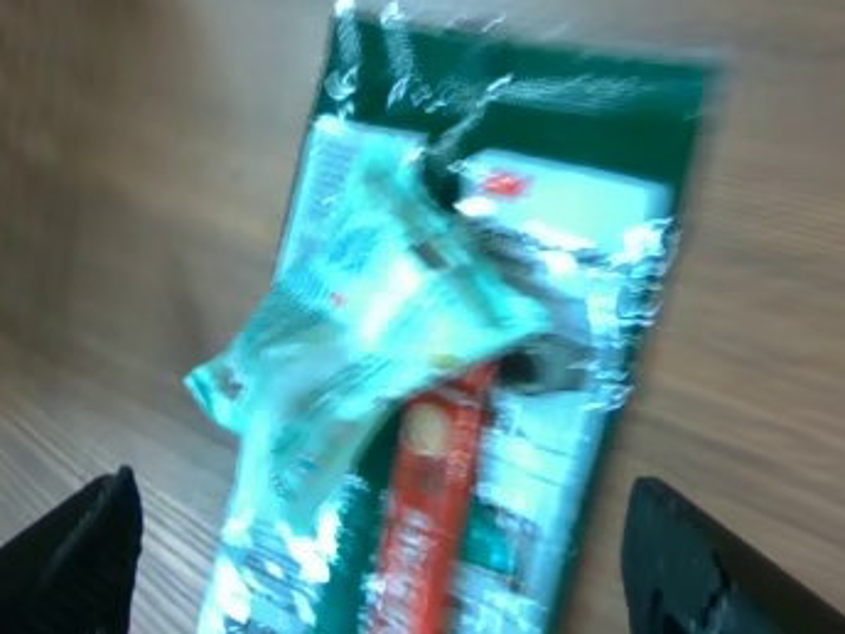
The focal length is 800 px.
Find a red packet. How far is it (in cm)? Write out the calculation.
Position in the image: (445, 411)
Edge pixels: (389, 505), (466, 520)
Size in pixels = sqrt((466 - 389)^2 + (520 - 505)^2) = 78 px
Real size: about 2.6 cm
Distance = focal length * real size / size in pixels = 800 * 2.6 / 78 = 26.7 cm
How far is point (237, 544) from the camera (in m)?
0.31
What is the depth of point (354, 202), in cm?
24.9
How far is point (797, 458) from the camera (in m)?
0.22
